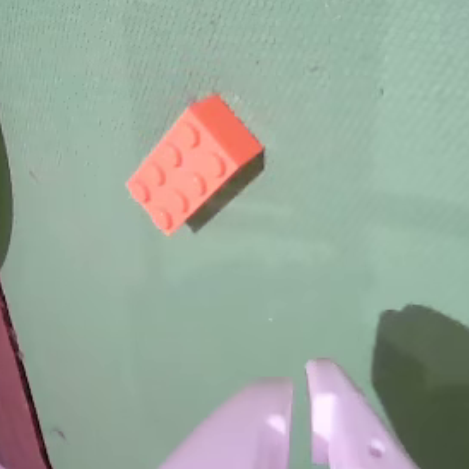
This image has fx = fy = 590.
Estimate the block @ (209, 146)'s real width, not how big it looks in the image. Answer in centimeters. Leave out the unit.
1.8
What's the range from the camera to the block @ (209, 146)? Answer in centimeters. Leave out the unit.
13.2
